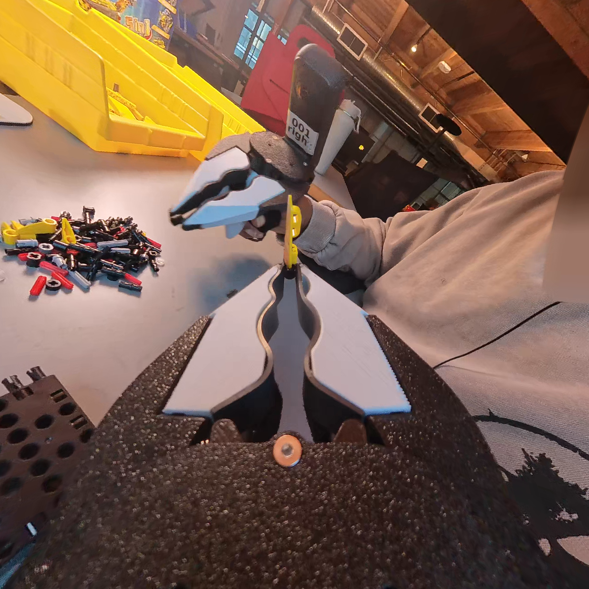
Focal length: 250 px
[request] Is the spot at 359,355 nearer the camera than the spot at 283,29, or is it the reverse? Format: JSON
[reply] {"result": "spot at 359,355"}
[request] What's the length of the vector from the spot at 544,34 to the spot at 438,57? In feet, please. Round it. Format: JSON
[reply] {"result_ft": 7}
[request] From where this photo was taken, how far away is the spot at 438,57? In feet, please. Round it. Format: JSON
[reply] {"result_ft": 14}
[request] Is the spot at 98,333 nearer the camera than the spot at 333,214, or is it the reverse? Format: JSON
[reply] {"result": "spot at 98,333"}
